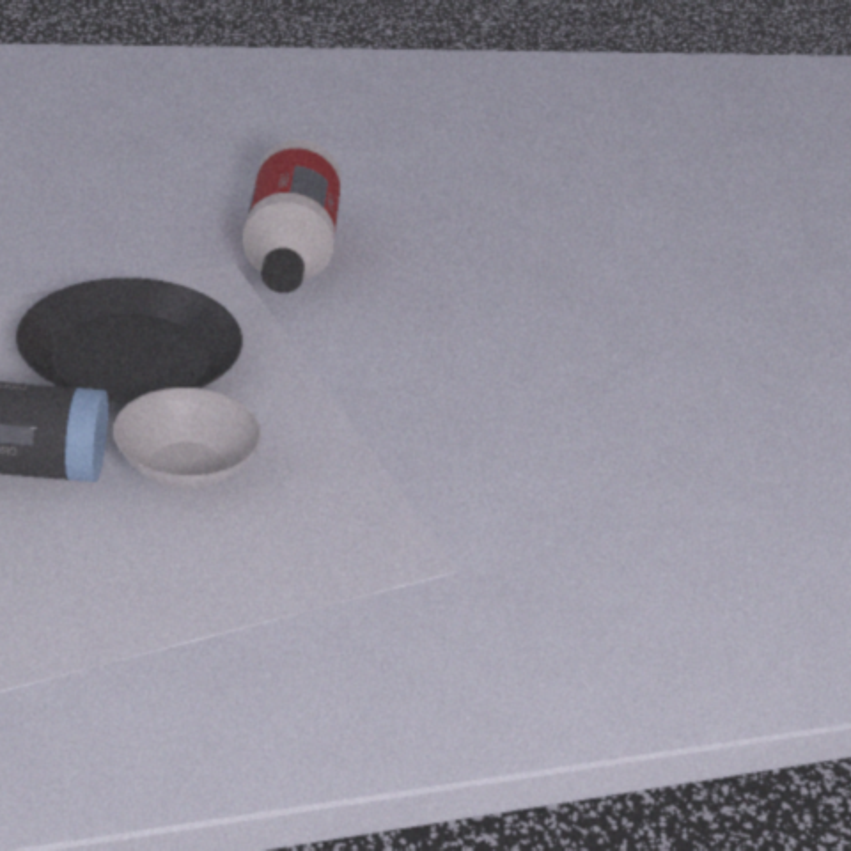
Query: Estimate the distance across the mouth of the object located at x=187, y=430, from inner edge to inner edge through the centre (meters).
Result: 0.084
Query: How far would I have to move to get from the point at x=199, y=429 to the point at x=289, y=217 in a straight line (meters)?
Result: 0.202
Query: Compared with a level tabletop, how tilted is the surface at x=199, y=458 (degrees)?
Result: 0
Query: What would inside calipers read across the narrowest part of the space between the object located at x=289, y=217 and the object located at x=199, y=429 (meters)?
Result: 0.143
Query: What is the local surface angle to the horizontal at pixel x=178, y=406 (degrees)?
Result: 55
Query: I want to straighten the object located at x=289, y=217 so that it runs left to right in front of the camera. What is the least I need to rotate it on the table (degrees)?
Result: 89
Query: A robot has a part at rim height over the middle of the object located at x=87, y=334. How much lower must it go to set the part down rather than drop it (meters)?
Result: 0.016
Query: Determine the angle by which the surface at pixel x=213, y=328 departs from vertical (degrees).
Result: 52
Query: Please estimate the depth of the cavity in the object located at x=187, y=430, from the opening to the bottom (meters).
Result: 0.026
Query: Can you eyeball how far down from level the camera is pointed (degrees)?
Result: 36
